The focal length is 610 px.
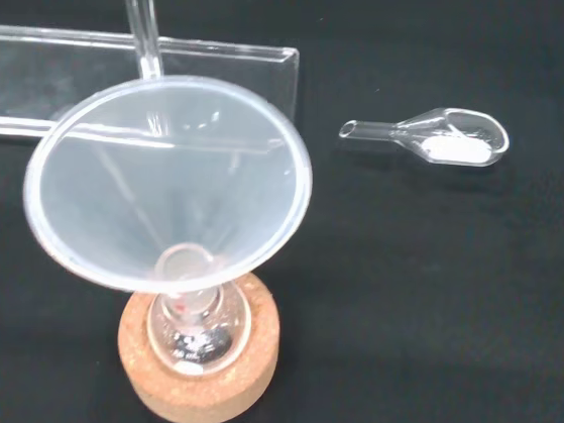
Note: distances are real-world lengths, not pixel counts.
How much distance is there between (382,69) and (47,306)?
28.7 centimetres

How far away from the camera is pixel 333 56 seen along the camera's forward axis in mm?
472

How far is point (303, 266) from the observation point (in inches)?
14.37

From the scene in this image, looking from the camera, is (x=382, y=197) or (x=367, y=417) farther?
(x=382, y=197)

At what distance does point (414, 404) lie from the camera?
0.32 metres

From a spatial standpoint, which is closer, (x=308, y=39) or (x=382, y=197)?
(x=382, y=197)

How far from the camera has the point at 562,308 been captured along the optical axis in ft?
1.16

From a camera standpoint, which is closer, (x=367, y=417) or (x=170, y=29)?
(x=367, y=417)

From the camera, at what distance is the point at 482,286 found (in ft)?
1.18

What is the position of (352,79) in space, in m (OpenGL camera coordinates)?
(0.052, 0.098, -0.458)

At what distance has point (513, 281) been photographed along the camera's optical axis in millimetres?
362

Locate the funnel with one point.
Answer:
(167, 177)

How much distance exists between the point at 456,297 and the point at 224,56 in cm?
24.7

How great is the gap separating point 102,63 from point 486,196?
11.41 inches

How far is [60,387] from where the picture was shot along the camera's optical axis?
0.32 m

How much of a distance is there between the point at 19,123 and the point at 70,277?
0.434 feet

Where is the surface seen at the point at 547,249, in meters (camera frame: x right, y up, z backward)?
(0.159, -0.023, -0.375)

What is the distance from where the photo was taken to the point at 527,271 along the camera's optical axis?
36.6 cm
